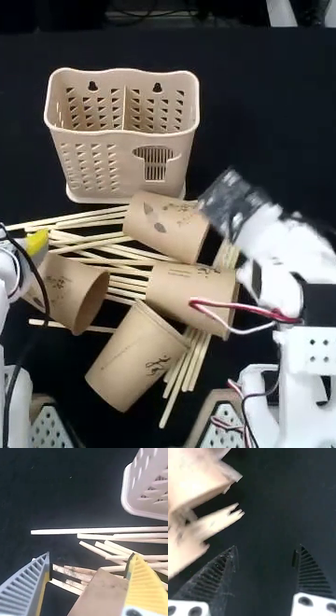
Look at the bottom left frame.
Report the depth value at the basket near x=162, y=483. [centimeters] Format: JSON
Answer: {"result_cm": 16.1}
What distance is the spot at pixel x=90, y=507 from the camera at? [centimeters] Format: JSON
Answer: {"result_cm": 21.3}
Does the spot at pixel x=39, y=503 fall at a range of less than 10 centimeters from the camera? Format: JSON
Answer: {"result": false}
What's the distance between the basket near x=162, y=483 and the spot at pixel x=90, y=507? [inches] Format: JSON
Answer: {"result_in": 3.2}
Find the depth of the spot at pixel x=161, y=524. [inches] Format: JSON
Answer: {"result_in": 8.7}
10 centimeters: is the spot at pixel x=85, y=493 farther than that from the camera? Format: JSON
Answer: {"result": true}
